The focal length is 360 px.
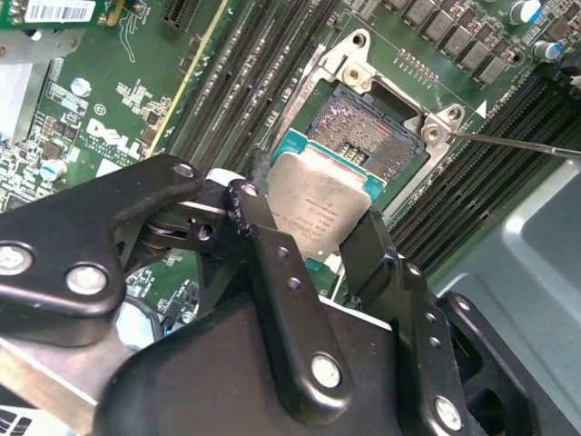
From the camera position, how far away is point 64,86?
0.161 metres

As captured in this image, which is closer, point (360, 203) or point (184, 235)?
point (184, 235)

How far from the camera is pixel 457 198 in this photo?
7.19 inches

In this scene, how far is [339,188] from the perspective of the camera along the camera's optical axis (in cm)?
13.8

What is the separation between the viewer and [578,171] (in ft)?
0.573

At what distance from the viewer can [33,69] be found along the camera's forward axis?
14.9 cm

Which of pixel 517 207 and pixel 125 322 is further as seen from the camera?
pixel 125 322

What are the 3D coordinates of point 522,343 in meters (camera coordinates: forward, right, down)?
(0.154, 0.101, 0.055)

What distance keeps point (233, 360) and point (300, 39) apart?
133 millimetres

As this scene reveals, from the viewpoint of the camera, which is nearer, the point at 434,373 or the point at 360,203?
the point at 434,373

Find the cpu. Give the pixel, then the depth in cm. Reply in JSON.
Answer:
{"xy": [320, 203], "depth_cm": 14.1}

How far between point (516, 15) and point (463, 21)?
0.064ft

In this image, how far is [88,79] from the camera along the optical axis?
160 mm

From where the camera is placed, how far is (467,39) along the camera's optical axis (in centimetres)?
14.5

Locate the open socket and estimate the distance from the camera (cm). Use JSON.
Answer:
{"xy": [374, 130], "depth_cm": 16.8}

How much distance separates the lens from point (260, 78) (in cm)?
15.7

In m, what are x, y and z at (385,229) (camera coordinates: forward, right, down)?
(0.139, 0.037, 0.005)

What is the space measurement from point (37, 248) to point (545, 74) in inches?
7.43
